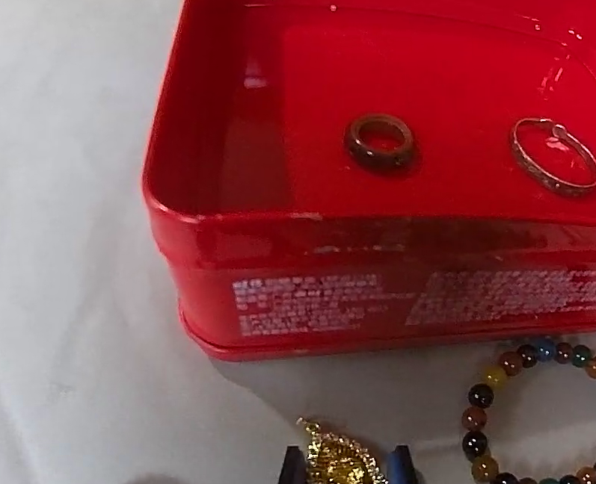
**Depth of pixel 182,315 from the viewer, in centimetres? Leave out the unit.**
13.1

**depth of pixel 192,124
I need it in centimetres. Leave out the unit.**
13.5

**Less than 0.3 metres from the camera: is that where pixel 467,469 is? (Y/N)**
Y

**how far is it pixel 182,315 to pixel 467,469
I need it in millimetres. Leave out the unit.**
96

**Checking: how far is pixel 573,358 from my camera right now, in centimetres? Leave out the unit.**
13.5

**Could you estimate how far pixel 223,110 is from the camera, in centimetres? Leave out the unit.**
19.7

